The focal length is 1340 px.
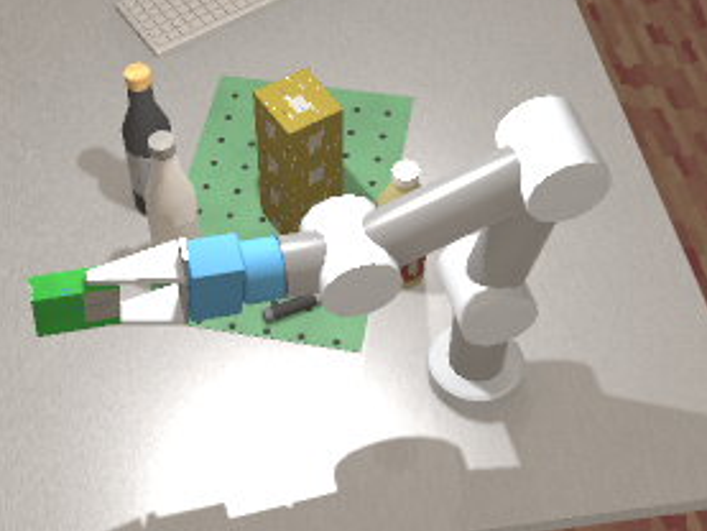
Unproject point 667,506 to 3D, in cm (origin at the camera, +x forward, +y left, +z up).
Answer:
(148.4, -33.1, -25.7)

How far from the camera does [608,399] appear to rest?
61.29 inches

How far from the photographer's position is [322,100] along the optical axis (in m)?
1.541

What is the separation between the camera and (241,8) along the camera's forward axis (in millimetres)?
1939

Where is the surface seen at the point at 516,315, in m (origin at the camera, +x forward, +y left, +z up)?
(1.414, -0.166, -0.051)

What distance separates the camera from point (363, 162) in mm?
1774

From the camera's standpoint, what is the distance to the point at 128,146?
1618 mm

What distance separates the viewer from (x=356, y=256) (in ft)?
4.193

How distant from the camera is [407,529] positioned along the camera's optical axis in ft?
4.765

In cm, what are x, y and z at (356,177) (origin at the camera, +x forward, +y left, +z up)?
(175.8, -0.3, 11.5)

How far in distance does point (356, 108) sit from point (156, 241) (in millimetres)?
388

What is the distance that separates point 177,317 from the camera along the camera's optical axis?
1313 millimetres

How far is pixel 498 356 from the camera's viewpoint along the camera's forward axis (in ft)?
4.920
